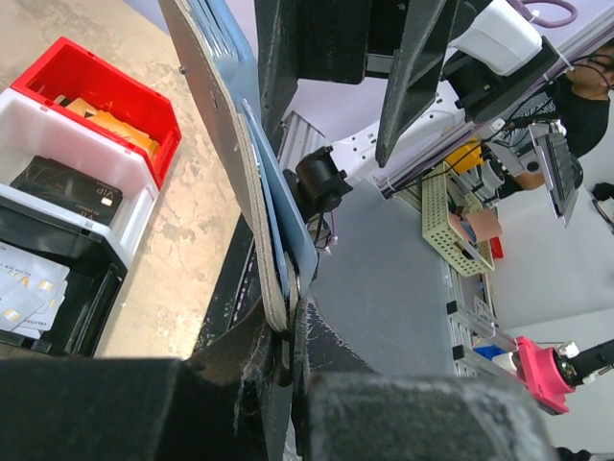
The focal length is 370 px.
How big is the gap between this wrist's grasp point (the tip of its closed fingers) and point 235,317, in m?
0.391

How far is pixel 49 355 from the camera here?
29.9 cm

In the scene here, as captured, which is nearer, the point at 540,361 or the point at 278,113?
the point at 278,113

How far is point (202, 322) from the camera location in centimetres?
48.1

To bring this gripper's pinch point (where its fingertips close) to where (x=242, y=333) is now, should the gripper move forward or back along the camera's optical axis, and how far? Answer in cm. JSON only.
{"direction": "back", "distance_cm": 5.3}

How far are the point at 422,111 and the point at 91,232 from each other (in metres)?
0.327

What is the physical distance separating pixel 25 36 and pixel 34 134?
211 millimetres

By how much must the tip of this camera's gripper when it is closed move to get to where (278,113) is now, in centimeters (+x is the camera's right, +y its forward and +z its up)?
(-0.9, 4.2, 8.6)

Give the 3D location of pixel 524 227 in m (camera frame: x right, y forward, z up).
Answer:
(1.735, 3.024, 0.054)

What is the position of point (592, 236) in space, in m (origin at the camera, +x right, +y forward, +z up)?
(1.914, 2.515, -0.020)

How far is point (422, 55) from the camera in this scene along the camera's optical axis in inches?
7.56

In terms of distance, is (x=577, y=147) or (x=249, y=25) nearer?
(x=249, y=25)

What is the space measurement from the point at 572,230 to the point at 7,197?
10.359 ft

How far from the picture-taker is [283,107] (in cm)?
19.8

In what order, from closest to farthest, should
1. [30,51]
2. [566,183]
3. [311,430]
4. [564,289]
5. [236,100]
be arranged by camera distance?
[311,430]
[236,100]
[30,51]
[566,183]
[564,289]

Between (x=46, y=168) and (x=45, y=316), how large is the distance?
177mm

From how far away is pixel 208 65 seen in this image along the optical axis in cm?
11.1

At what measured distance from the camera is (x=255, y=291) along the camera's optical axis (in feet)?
1.831

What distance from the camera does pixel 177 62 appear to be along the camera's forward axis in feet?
2.271

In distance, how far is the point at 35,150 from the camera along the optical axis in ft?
1.398

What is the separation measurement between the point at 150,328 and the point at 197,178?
252 mm

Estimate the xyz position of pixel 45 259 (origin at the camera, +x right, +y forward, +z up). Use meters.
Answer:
(-0.271, 0.376, -0.026)

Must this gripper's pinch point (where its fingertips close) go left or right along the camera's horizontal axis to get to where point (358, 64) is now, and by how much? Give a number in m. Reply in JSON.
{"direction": "right", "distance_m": 0.035}

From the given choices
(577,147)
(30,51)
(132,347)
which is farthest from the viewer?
(577,147)

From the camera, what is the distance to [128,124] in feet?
1.762

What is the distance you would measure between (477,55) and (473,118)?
0.373 feet

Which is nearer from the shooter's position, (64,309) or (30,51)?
(64,309)
